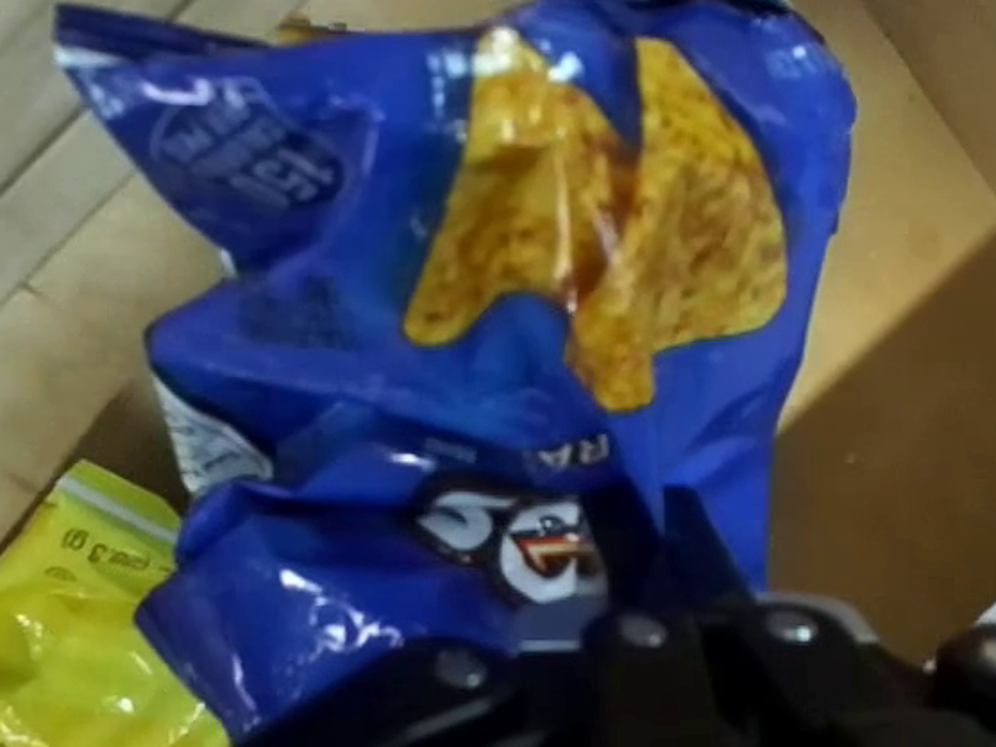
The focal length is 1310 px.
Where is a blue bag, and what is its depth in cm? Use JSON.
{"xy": [360, 286], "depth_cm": 13.6}
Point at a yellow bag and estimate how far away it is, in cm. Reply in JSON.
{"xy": [16, 737], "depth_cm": 28.2}
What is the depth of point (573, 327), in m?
0.135
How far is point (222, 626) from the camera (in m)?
0.156
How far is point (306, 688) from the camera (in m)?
0.153
